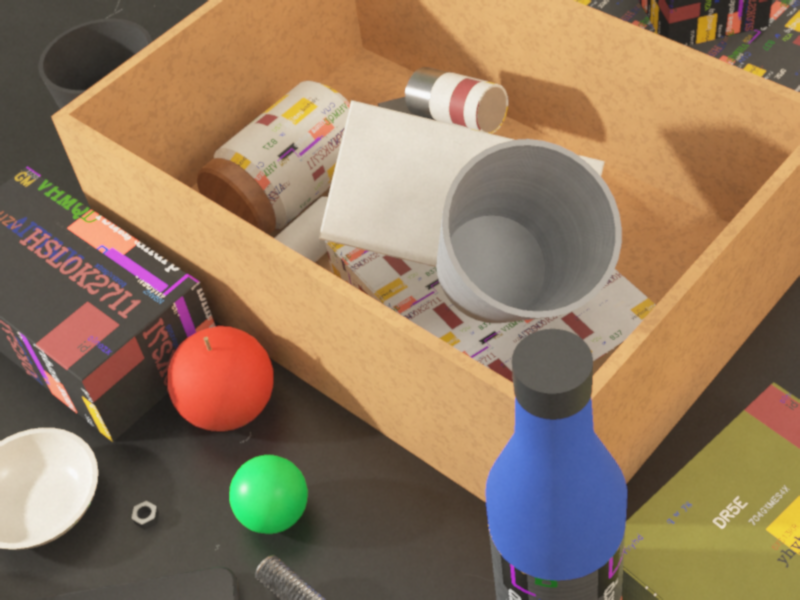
Input: From the camera's point of view, is the spot at pixel (x=387, y=89) or the box located at (x=89, y=305) farther away?
Output: The more distant is the spot at pixel (x=387, y=89).
Input: Looking at this photo, what's the depth of the cup located at (x=526, y=233)? Measure in m.
Output: Estimated at 0.683 m.
Input: How far back from the lens is the bowl located at (x=43, y=486)? Measure in m.
Output: Close to 0.728 m.
Input: In the actual world, the bottle located at (x=555, y=482) is how far from the cup located at (x=526, y=233)? Measure in m.
Output: 0.215 m or so.
Input: What's the z-distance of the bottle located at (x=555, y=482) from the camera? Measure in m.
Output: I'd estimate 0.498 m.
Input: What is the direct line distance between the bowl located at (x=43, y=486) and the spot at pixel (x=472, y=505)? Measure in m.
Output: That's roughly 0.249 m.
Input: Range to the spot at pixel (x=66, y=517)? Measure in m.
Output: 0.712 m.
Input: Which would the camera see as farther away: the spot at pixel (x=684, y=14) or the spot at pixel (x=757, y=390)?
Output: I think the spot at pixel (x=684, y=14).
